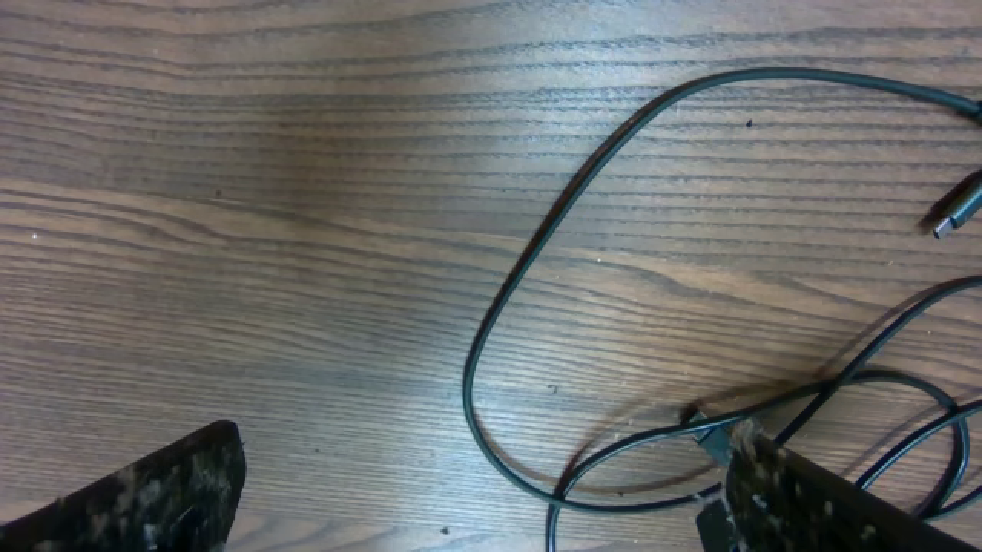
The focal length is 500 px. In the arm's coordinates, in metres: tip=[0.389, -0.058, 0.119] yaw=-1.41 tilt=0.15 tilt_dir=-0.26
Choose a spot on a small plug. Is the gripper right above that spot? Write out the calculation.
Small plug: pixel (945, 227)
Where the gripper would land: (472, 265)
Error right in the picture ≈ 0.207 m
Error up in the picture ≈ 0.016 m
Picture right, in the arm's axes = (cos(yaw), sin(yaw)) = (cos(-1.41), sin(-1.41)) = (0.160, -0.987)
Picture up, in the arm's axes = (-sin(yaw), cos(yaw)) = (0.987, 0.160)
Move = error right · picture right + error up · picture up = 0.207 · (0.160, -0.987) + 0.016 · (0.987, 0.160) = (0.049, -0.202) m
New position = tip + move = (0.389, -0.058) + (0.049, -0.202) = (0.438, -0.260) m
Length of the move = √(0.049² + (-0.202)²) = 0.208 m
Lined up (within 0.02 m)? 0.208 ≥ 0.02, so no
